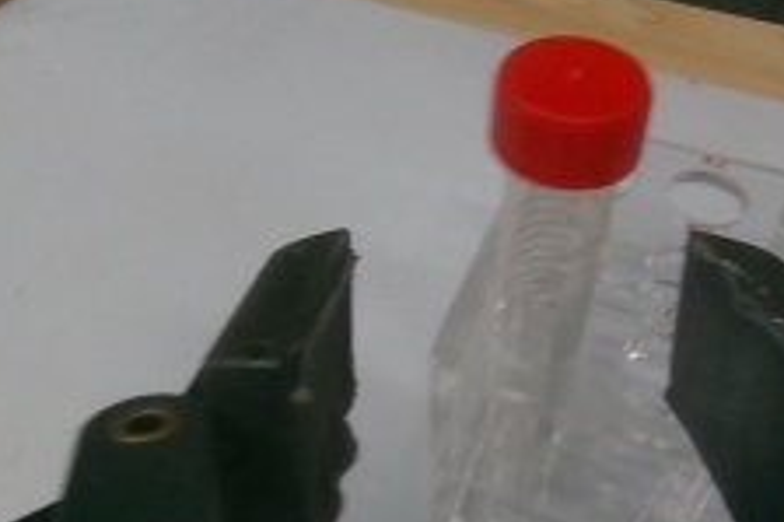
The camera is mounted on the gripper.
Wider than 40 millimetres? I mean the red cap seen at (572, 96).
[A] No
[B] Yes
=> [A]
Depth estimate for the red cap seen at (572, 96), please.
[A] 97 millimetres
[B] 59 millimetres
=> [A]
